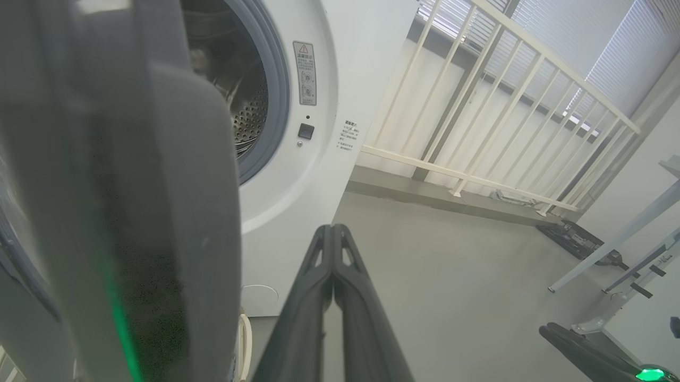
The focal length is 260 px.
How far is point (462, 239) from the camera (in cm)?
130.0
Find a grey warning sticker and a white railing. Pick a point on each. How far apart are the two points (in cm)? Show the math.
Grey warning sticker: pixel (303, 48), depth ≈ 33.7 cm
White railing: pixel (544, 173), depth ≈ 161.9 cm
Gap across the image ≈ 132.7 cm
Depth gap = 161.9 - 33.7 = 128.2 cm
Distance = sqrt(gap across the image^2 + depth gap^2) = sqrt(132.7^2 + 128.2^2) = 184.5 cm
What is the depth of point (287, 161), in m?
0.414
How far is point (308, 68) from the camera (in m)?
0.351
